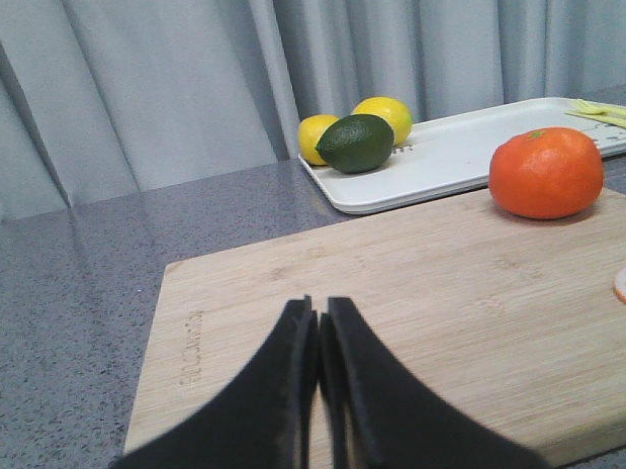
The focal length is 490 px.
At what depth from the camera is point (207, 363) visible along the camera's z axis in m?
0.252

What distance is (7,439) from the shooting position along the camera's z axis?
0.255 meters

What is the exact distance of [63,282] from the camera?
0.427 metres

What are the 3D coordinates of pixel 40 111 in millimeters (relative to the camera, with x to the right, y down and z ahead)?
(-325, -147, 596)

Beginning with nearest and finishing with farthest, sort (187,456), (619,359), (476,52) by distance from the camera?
(187,456) → (619,359) → (476,52)

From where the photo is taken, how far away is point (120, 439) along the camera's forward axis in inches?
9.41

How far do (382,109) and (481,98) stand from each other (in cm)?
21.5

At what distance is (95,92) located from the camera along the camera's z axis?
612mm

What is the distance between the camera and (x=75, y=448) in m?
0.239

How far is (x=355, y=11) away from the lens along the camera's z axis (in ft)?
2.256

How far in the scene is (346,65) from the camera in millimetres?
713

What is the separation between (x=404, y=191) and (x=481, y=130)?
0.227 metres

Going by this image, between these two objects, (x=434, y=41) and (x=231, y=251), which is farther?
(x=434, y=41)

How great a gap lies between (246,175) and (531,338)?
18.85 inches

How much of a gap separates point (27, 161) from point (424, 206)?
50.2 cm

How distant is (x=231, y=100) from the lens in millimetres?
650

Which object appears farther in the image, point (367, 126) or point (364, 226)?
point (367, 126)

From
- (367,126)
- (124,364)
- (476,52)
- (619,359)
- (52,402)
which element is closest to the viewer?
(619,359)

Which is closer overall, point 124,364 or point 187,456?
point 187,456

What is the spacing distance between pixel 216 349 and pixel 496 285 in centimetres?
15.3

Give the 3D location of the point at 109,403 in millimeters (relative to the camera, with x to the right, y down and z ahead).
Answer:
(-106, 88, 265)

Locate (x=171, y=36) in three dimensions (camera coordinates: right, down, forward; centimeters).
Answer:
(-17.4, -24.3, 60.6)

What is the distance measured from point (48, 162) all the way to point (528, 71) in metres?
0.678
